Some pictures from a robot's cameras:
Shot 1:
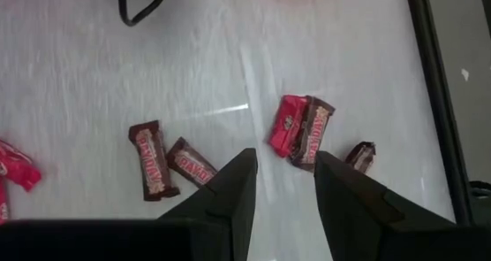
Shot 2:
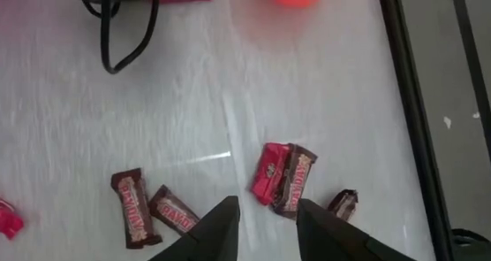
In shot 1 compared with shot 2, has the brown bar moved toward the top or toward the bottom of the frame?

toward the top

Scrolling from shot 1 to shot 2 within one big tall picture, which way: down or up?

up

